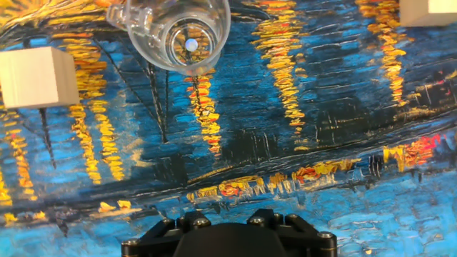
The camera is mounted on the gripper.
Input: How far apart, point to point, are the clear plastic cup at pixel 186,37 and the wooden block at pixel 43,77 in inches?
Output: roughly 6.6 inches
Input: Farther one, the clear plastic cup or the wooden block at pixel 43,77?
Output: Probably the clear plastic cup.
